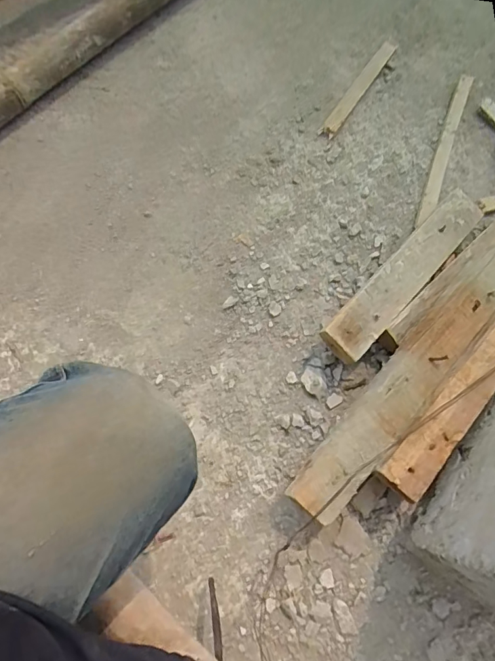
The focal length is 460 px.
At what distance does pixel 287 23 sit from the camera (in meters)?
0.798

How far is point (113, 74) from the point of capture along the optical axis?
72.8 centimetres

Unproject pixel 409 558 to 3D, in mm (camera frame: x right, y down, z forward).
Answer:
(194, 272, 554)

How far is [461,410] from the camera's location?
1.681ft

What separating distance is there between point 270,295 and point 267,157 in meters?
0.241

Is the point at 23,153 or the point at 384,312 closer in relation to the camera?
the point at 384,312

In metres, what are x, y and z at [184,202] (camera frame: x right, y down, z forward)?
(-0.094, -0.192, 0.680)

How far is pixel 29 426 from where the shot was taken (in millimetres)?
285

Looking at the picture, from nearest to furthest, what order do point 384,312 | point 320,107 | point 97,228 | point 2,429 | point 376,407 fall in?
1. point 2,429
2. point 376,407
3. point 384,312
4. point 97,228
5. point 320,107

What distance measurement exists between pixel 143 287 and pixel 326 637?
1.572 ft

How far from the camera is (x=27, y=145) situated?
0.682 m

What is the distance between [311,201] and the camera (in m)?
0.700

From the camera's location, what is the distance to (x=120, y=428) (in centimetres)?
28.6

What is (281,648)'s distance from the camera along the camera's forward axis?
52.1 centimetres

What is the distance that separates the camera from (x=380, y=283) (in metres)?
0.592

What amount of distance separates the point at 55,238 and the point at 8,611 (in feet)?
1.628

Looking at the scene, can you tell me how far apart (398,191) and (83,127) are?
508 millimetres

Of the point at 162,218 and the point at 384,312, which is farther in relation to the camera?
the point at 162,218

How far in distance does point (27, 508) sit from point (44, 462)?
0.087 ft

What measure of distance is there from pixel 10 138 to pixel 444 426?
2.336 ft

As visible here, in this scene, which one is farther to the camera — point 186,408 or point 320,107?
point 320,107

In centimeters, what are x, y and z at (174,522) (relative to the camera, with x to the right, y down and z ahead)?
(-8.7, 22.9, 55.3)

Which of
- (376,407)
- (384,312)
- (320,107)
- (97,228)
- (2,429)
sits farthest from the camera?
(320,107)
